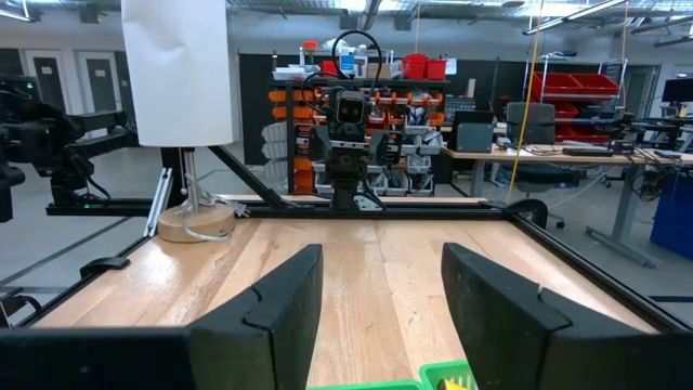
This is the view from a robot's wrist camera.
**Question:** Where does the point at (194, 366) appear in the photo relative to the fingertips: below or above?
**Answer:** below

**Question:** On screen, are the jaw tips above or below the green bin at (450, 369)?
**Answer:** above

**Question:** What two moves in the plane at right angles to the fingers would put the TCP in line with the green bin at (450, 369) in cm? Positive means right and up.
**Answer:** [+6.8, -16.0]

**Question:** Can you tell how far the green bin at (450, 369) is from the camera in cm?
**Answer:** 26.5

